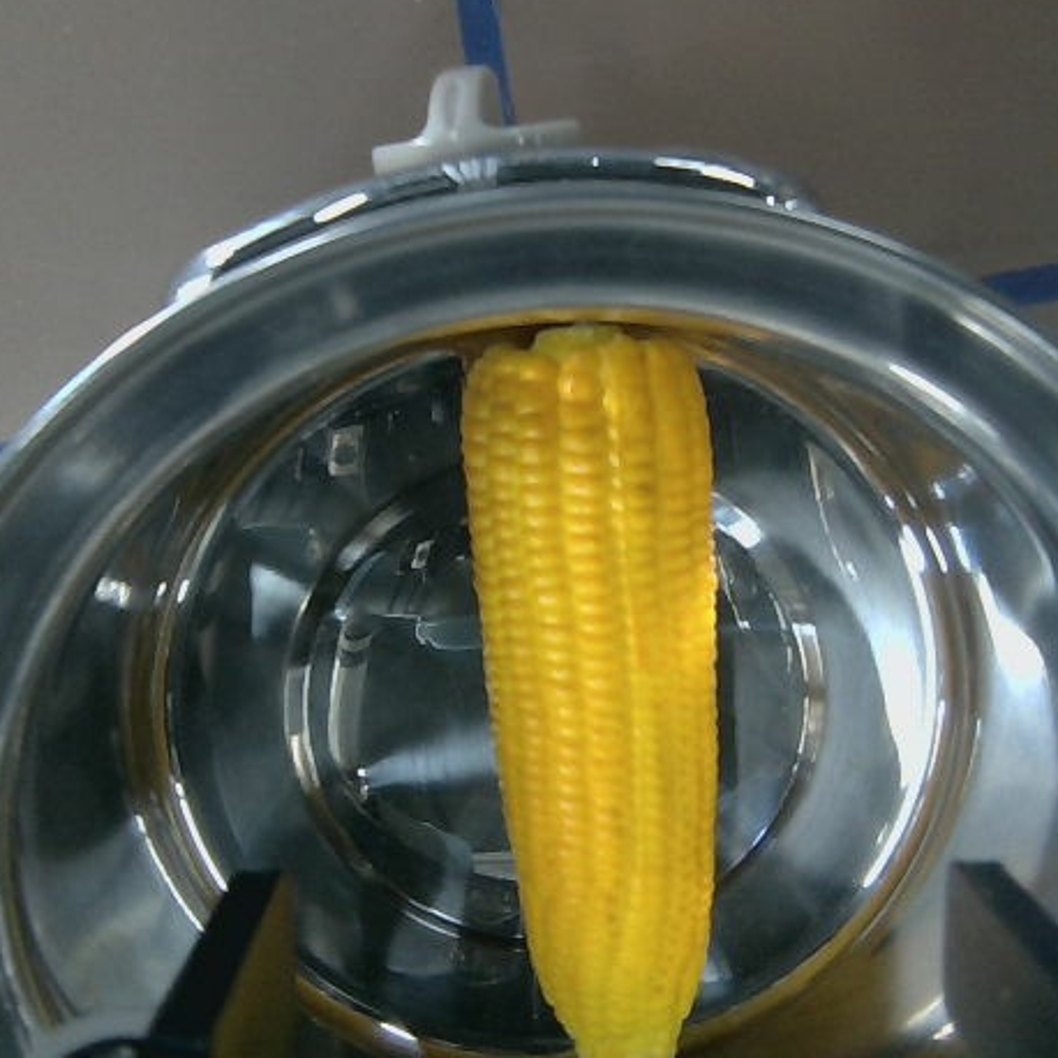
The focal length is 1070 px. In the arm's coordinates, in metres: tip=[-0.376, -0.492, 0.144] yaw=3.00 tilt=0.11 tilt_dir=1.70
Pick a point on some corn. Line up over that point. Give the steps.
Corn: at (583, 423)
Going straight down, the gripper lands at: (580, 742)
Offset right in the image ≈ 0.000 m
Offset up in the image ≈ 0.064 m
Image right, in the arm's axes = (cos(yaw), sin(yaw)) = (cos(3.00), sin(3.00)) = (-0.990, 0.141)
Image up, in the arm's axes = (-sin(yaw), cos(yaw)) = (-0.141, -0.990)
Move = offset right · image right + offset up · image up = 0.000 · (-0.990, 0.141) + 0.064 · (-0.141, -0.990) = (-0.009, -0.063) m
New position = tip + move = (-0.376, -0.492) + (-0.009, -0.063) = (-0.385, -0.555) m
Distance to move = √((-0.009)² + (-0.063)²) = 0.064 m
Already lined up (within 0.02 m)? 0.064 ≥ 0.02, so no
